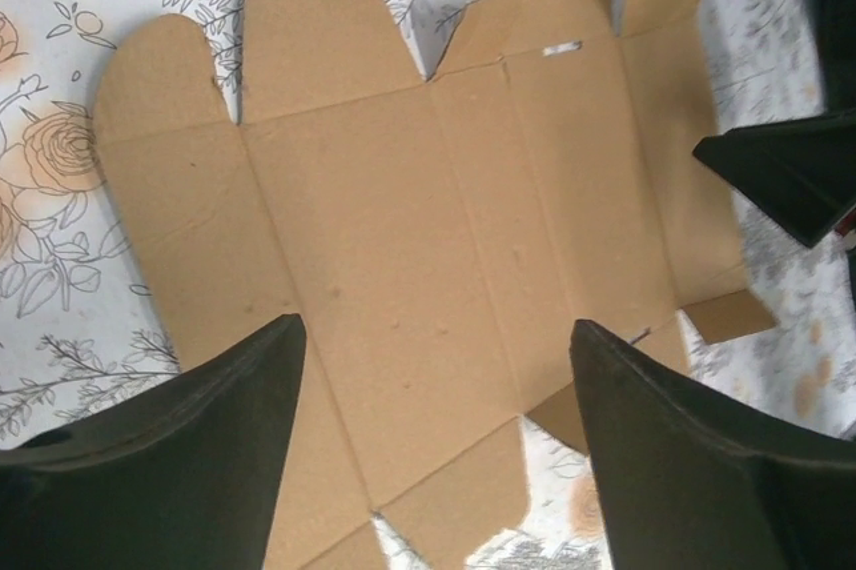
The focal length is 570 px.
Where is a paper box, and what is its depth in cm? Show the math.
Pixel: (471, 207)
Opposite edges: (392, 19), (513, 526)
Apparent size = √((513 - 392)² + (526 - 19)²) = 521 px
True size ≈ 25.5 cm
Depth = focal length · true size / apparent size = 570 · 25.5 / 521 = 27.9 cm
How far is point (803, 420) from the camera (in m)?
0.477
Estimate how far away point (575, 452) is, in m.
0.306
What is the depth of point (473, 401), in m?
0.280
